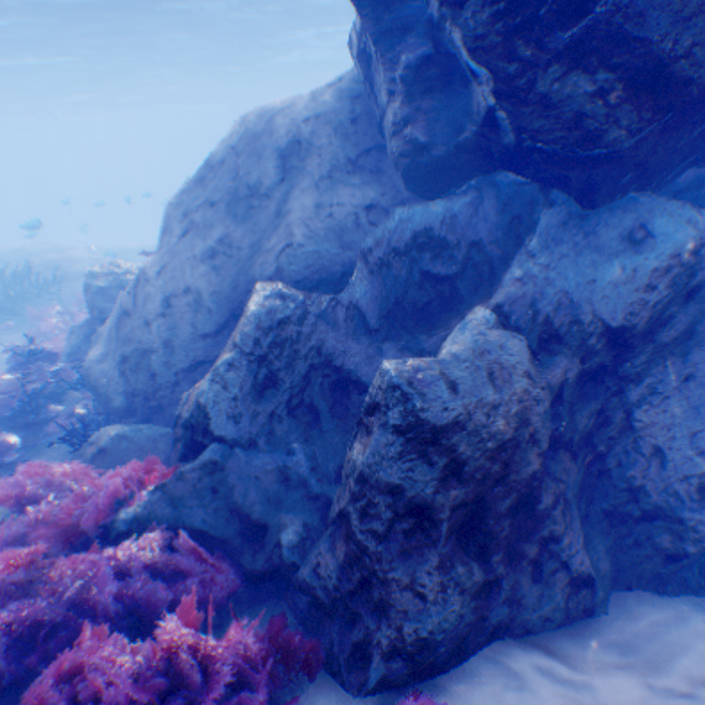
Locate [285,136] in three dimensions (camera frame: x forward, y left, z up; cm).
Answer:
(795, 92, 293)

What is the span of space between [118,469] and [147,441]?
197 cm

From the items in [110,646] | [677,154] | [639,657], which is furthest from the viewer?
[677,154]

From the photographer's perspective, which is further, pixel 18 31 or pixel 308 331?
pixel 18 31

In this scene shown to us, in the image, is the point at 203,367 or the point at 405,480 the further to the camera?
the point at 203,367

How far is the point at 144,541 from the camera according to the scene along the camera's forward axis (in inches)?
192

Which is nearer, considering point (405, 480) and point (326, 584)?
point (405, 480)

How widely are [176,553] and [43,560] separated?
1180 mm

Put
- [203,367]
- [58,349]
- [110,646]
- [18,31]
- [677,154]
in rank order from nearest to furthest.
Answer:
[110,646] < [677,154] < [203,367] < [58,349] < [18,31]

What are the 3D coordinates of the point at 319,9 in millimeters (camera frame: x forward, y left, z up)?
(30324, 1706, 17607)

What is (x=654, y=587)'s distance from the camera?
5562mm

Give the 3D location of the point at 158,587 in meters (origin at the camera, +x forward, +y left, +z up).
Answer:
(4.52, 1.56, -1.90)

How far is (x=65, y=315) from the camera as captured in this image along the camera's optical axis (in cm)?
1795

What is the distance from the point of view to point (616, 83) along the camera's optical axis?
457 centimetres

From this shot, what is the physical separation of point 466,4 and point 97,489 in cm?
548

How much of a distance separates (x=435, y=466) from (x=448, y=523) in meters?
0.51

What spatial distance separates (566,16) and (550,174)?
5.04ft

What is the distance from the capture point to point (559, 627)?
4.91m

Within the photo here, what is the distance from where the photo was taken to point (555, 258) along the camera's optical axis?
558cm

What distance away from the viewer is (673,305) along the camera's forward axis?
5.40 metres

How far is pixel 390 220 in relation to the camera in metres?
6.32

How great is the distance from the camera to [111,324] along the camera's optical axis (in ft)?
33.0

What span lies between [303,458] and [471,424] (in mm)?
1924
